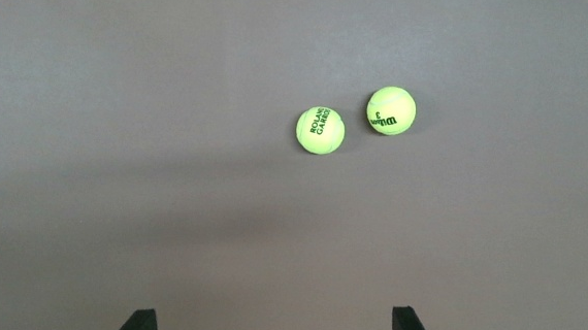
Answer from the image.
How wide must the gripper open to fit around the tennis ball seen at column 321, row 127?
66 millimeters
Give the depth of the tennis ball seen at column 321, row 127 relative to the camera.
547 millimeters
